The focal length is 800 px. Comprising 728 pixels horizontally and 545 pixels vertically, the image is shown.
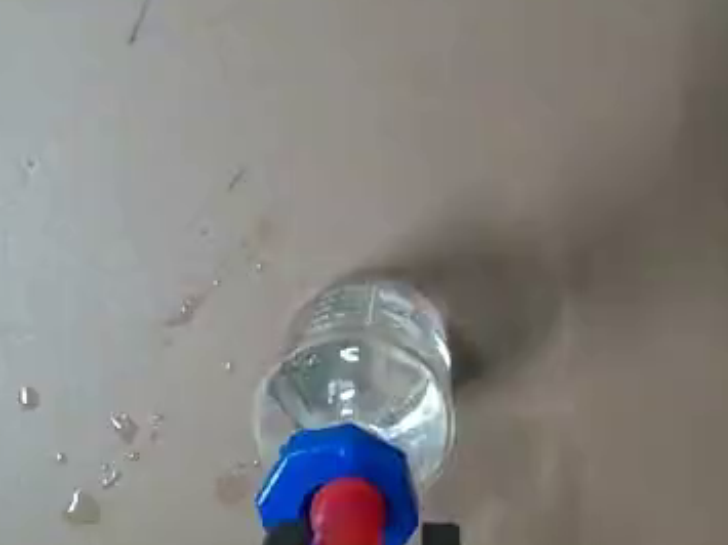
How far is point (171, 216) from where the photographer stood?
0.27m

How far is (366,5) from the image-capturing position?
24.7 cm

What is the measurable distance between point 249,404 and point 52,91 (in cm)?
12.2

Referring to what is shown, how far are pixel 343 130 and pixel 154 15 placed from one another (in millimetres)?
68

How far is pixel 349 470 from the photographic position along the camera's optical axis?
0.550 ft

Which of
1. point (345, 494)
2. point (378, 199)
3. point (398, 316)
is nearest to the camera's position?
point (345, 494)

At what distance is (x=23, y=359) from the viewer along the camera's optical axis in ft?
0.93

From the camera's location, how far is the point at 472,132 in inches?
10.02

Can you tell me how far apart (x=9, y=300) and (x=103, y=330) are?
0.03 m

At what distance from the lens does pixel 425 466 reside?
19.9 centimetres

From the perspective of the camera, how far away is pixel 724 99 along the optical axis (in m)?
0.25

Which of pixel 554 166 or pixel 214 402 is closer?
pixel 554 166

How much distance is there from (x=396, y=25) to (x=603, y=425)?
15.5cm

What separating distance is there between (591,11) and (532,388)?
0.417ft

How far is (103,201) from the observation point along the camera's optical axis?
0.27 m

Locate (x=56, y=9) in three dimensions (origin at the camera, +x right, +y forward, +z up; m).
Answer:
(-0.095, 0.253, 0.082)

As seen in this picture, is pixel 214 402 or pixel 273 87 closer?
pixel 273 87

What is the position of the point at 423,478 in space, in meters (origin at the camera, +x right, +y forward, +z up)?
(0.015, 0.200, -0.052)

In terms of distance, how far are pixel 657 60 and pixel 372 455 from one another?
15.9cm

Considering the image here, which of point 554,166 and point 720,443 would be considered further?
point 720,443

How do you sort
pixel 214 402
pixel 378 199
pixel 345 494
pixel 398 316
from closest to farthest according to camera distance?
pixel 345 494
pixel 398 316
pixel 378 199
pixel 214 402

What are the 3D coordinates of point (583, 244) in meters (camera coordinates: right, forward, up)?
(0.074, 0.262, 0.009)

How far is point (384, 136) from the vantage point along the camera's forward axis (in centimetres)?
25.7
